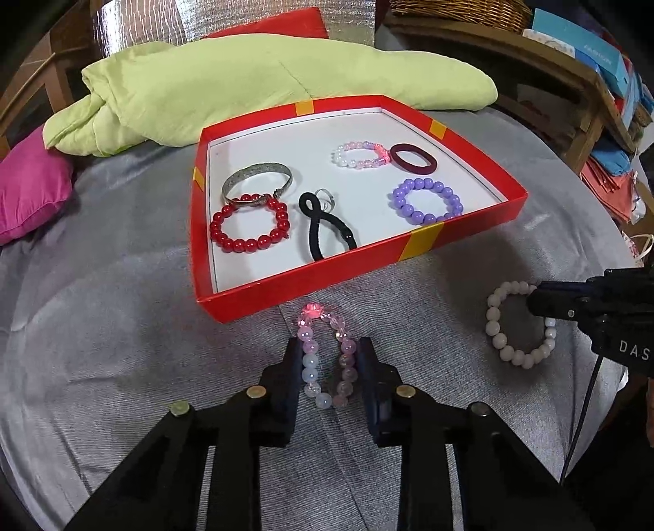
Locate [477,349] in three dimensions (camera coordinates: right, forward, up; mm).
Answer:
(90, 126, -41)

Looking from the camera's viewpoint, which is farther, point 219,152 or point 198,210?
point 219,152

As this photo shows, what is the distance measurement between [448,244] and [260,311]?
5.45 inches

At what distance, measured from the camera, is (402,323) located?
0.139 m

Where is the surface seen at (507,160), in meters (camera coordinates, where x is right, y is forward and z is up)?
(0.258, 0.260, 0.172)

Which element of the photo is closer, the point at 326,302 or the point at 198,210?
the point at 326,302

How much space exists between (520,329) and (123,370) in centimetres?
27.3

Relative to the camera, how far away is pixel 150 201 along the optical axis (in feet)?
0.747

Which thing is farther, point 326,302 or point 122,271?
point 122,271

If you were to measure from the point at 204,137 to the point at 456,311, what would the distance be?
1.088ft

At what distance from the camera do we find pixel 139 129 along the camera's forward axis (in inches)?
9.11

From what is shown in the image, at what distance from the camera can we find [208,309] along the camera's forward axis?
0.421ft

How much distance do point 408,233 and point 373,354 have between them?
0.071m

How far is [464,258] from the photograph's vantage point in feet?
0.528

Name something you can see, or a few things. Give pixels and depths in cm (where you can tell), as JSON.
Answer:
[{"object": "magenta cushion", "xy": [29, 192]}, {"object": "grey cloth", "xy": [102, 327]}, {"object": "pale green pillow", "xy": [262, 78], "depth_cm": 26.0}, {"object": "black hair tie", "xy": [327, 229]}, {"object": "red bead bracelet", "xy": [249, 225]}, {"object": "red tray", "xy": [262, 292], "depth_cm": 13.3}]

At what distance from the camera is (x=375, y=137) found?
0.258m

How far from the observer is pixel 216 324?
0.145 metres

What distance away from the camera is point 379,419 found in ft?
0.228
